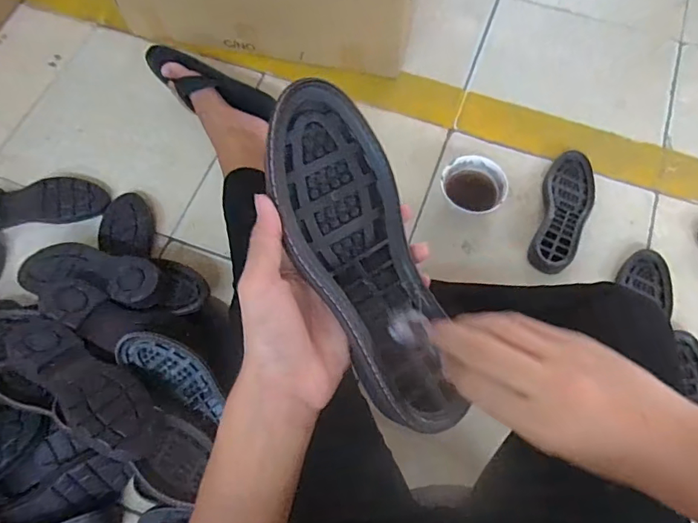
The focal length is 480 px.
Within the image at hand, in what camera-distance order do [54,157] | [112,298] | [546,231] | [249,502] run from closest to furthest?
[249,502], [112,298], [546,231], [54,157]

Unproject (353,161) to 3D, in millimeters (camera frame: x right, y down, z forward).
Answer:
(3, -72, 347)

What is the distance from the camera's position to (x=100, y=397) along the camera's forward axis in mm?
612

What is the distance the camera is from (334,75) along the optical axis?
1.02 metres

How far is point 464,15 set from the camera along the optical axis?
104.6 centimetres

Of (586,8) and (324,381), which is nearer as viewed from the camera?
(324,381)

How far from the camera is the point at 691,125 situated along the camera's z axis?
0.94 meters

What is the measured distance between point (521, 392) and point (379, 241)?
143mm

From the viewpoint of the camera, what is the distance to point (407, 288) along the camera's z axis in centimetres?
33.3

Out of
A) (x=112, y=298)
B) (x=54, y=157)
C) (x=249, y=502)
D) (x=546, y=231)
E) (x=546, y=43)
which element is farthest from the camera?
(x=546, y=43)

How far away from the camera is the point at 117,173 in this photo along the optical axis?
92.7 centimetres

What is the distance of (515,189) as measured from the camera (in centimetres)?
88.0

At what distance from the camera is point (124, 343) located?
0.68m

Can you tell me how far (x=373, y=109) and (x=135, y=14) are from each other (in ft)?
1.74

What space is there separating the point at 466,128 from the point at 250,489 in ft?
2.69

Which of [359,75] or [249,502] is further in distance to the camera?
[359,75]

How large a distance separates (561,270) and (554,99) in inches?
16.05

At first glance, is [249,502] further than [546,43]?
No

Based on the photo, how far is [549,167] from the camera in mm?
891

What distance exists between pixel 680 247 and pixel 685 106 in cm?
33.4

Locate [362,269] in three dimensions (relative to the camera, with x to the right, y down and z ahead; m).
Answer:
(0.010, 0.005, 0.331)

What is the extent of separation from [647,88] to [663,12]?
24.1cm

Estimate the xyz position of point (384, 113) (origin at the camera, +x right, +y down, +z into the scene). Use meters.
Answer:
(0.071, -0.296, 0.964)
